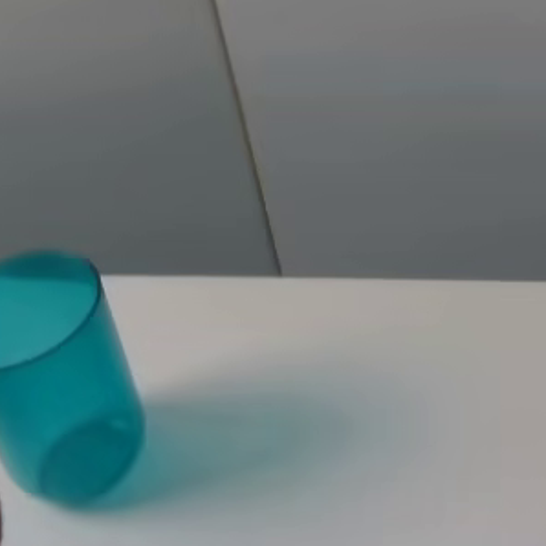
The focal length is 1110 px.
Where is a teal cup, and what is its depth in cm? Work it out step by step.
Pixel: (26, 323)
Endpoints: (1, 263), (81, 503)
Size in the image = √((81 − 1)² + (503 − 263)²) = 253 px
Real size ≈ 11.3 cm
Distance from the camera = focal length × real size ÷ size in the image = 1110 × 11.3 ÷ 253 = 49.6 cm
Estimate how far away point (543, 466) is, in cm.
49.7
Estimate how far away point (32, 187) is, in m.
0.814
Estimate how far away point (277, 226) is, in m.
0.791
